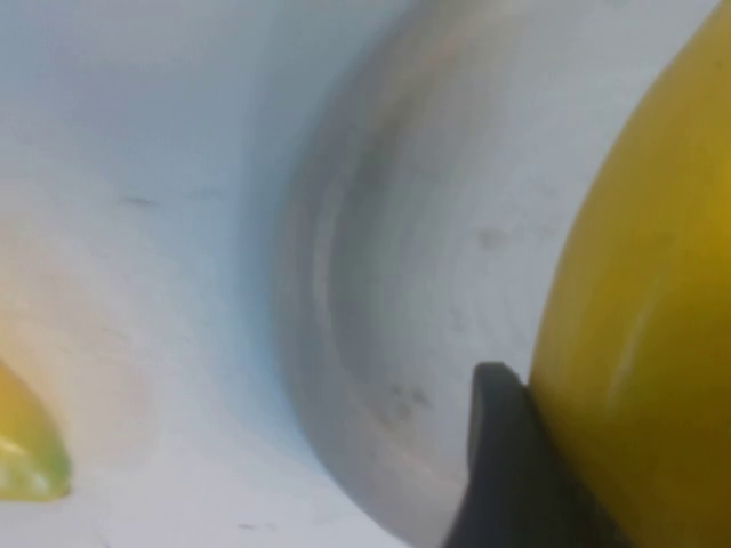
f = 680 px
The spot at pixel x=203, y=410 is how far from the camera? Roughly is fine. 0.21m or so.
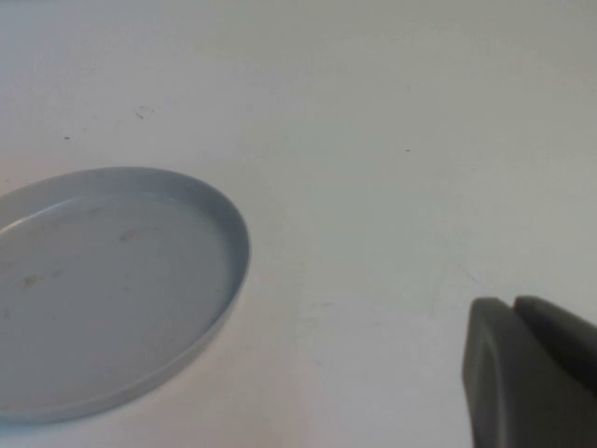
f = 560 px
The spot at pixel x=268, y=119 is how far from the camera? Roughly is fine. 0.44m or so.
